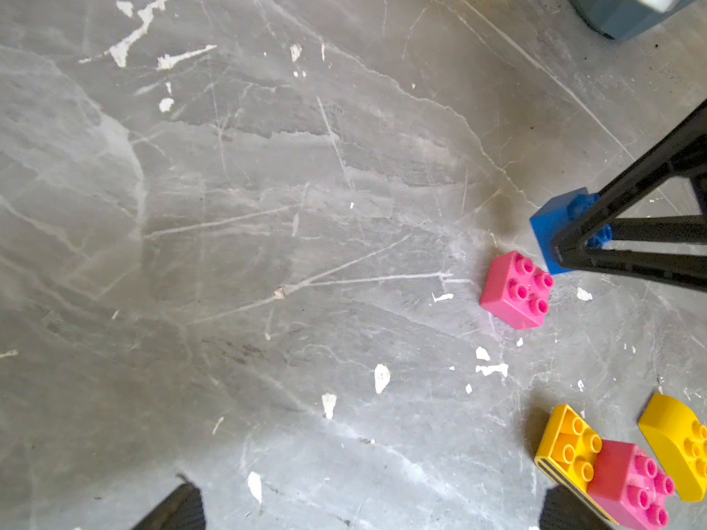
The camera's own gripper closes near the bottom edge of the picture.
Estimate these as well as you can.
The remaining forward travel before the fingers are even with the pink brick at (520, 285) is 0.127 m.
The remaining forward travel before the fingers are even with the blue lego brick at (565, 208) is 0.132 m.
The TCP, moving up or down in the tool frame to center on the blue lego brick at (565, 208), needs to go 0.035 m up.
